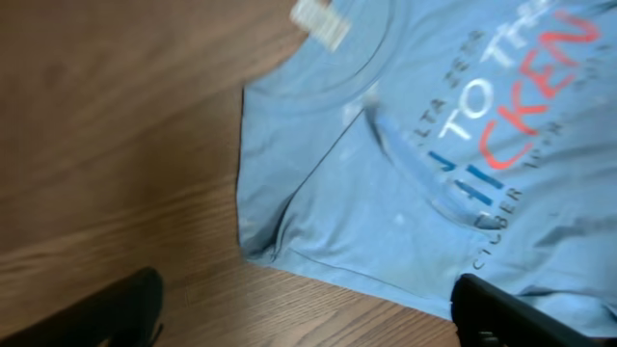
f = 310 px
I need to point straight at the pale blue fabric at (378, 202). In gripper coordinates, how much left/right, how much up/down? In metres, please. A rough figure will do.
Right 0.07 m / down 0.09 m.
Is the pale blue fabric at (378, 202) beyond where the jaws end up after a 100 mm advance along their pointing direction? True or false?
True.
